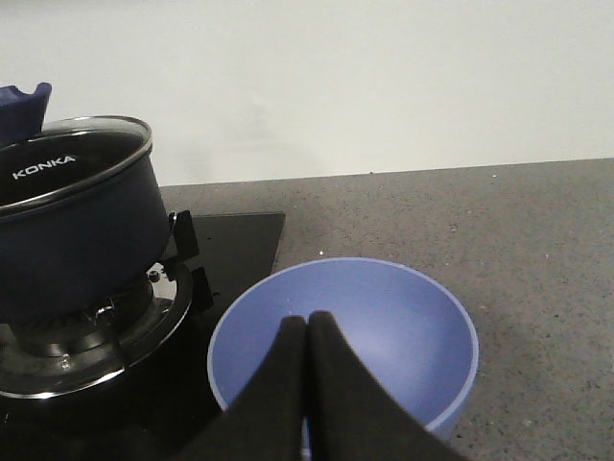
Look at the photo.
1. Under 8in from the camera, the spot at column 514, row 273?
No
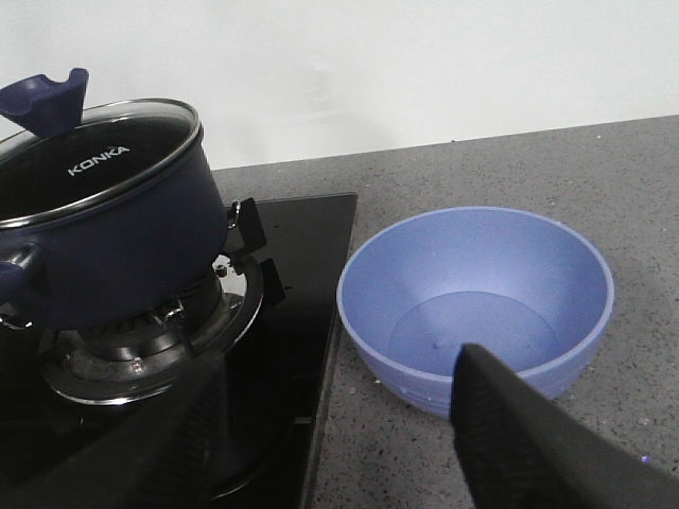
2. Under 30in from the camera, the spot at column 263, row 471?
Yes
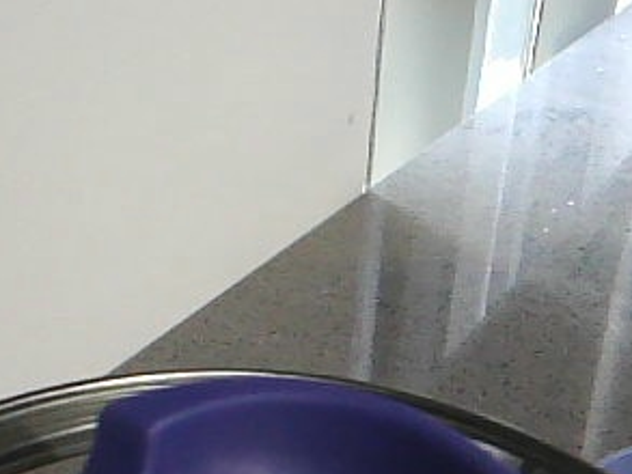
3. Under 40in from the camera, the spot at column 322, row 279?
Yes
